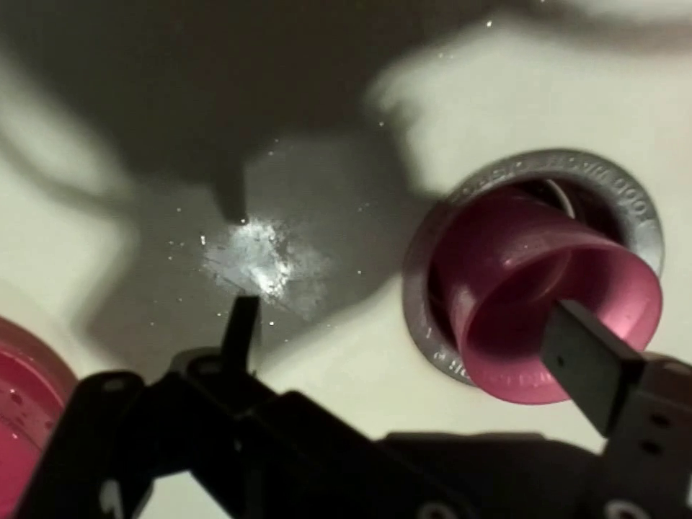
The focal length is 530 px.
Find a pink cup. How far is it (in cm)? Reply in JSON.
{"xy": [513, 295], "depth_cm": 22.5}
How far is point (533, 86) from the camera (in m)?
0.190
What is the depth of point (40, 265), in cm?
20.3
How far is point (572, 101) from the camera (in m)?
0.194
